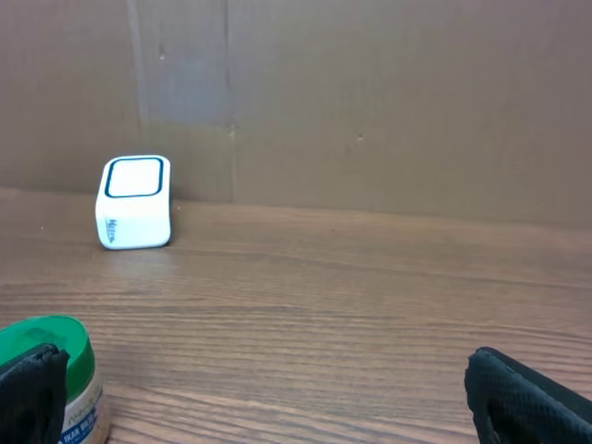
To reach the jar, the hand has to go left.
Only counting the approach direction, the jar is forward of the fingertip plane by 5 inches.
